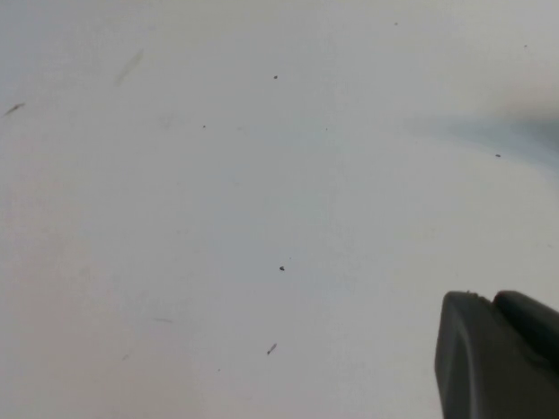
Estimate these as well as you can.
Question: How far off is the surface at [277, 310] from whoever took this picture? Reply in plain English.
Answer: Around 8.8 inches.

Question: Estimate how far from the lens the surface at [456, 148] is. Reply in plain English.
Answer: Roughly 10.5 inches.

Question: From the camera's point of view, is the surface at [107, 246] more than 20 inches away? (Y/N)
Answer: N.

Question: dist the surface at [107, 246] to the surface at [417, 296]? Reply in plain English.
Answer: approx 5.5 inches

Question: Compute the depth of the surface at [417, 296] in camera coordinates. Reply in plain English.
Answer: Maybe 8.8 inches.

